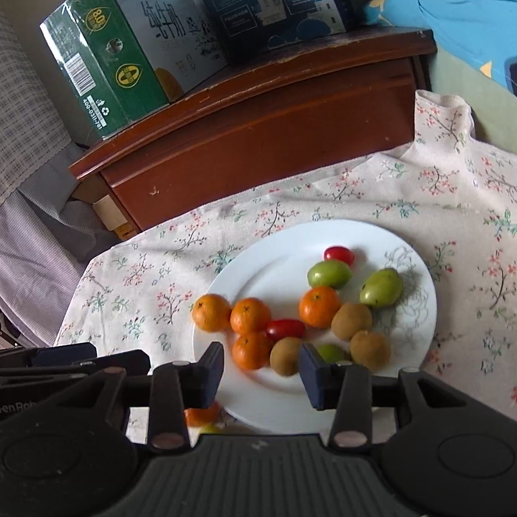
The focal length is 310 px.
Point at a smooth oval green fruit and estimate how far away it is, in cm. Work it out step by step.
Pixel: (333, 273)
Opposite edges: (307, 273), (352, 273)
Size in pixels = 352 − 307 = 45 px
Real size ≈ 3.6 cm
Distance from the camera = focal length × real size / size in pixels = 310 × 3.6 / 45 = 24.8 cm
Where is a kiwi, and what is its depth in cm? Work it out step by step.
Pixel: (351, 319)
Opposite edges: (331, 330), (369, 309)
Size in pixels = √((369 − 331)² + (330 − 309)²) = 43 px
Real size ≈ 3.0 cm
Distance from the camera = focal length × real size / size in pixels = 310 × 3.0 / 43 = 21.6 cm
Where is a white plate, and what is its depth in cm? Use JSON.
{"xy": [270, 272], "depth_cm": 29.8}
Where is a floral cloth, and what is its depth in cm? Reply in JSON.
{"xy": [504, 238], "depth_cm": 21.6}
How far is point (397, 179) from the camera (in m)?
0.319
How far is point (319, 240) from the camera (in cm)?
29.5
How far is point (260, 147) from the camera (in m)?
0.355
